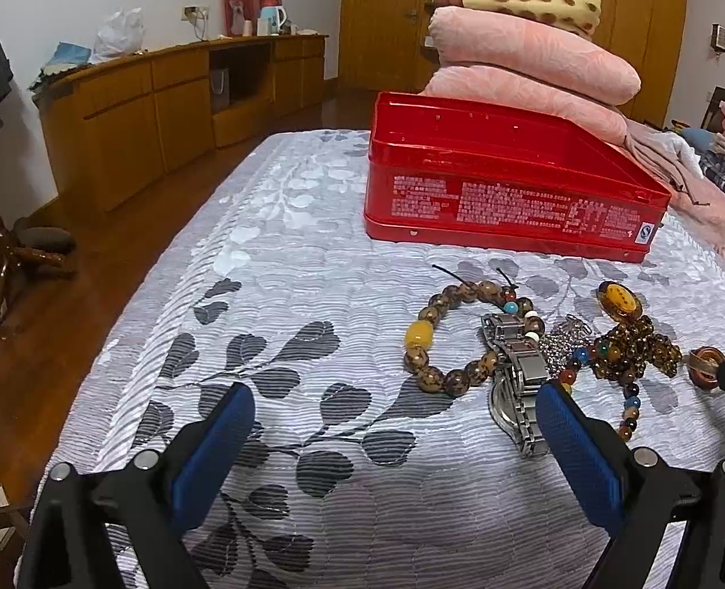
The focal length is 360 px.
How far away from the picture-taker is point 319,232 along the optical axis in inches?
9.75

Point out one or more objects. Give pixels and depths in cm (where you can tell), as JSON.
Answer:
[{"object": "steel watch", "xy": [517, 380], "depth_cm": 13.6}, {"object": "open red tin box", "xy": [511, 190], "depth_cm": 20.9}, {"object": "amber pendant", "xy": [620, 302], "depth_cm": 18.7}, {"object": "wooden cabinet", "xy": [163, 108], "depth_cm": 124.7}, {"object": "brown bead bracelet", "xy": [442, 345]}]

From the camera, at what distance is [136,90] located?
3.512 ft

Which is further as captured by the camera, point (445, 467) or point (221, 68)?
point (221, 68)

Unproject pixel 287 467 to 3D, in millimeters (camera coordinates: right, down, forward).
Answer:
(-29, 65, 121)

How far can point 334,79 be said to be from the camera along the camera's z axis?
344.0 cm

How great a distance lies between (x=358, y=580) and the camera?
3.49 inches

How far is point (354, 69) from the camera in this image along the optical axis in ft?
11.219

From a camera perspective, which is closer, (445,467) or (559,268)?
(445,467)

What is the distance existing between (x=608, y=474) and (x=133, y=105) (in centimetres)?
166.1

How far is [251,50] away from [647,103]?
134.76 inches

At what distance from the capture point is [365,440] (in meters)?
0.133

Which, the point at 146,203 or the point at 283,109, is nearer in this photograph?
the point at 146,203

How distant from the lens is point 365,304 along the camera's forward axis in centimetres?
19.2

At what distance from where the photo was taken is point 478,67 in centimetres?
83.1

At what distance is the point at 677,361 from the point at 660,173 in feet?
2.891

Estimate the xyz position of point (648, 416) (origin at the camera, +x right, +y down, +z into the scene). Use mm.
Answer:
(144, 65, 129)

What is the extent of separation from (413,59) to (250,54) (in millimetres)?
2045
